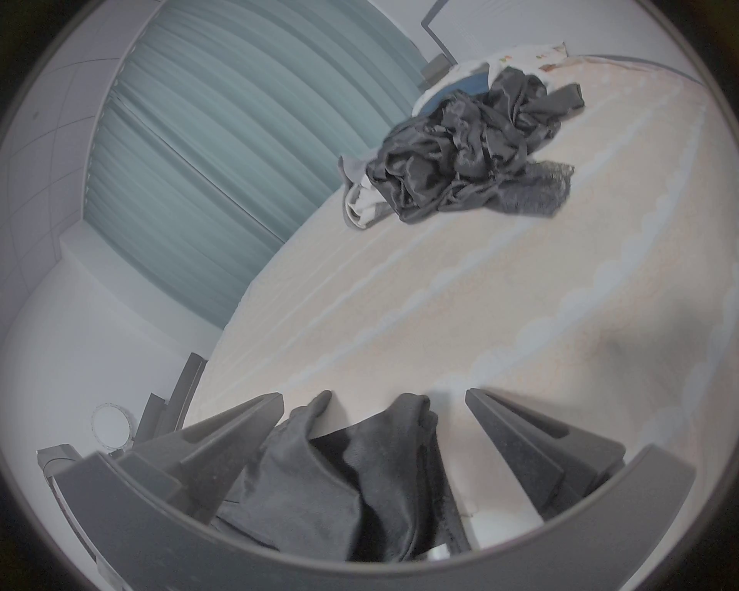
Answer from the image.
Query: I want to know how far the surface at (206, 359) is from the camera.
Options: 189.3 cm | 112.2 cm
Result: 189.3 cm
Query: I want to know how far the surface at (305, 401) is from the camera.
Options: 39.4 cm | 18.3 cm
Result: 18.3 cm
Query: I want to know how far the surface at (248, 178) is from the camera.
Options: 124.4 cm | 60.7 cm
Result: 124.4 cm
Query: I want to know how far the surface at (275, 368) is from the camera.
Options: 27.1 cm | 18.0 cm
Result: 27.1 cm
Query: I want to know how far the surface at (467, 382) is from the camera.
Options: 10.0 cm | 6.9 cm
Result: 10.0 cm
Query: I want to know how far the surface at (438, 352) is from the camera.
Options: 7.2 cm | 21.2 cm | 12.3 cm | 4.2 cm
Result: 12.3 cm
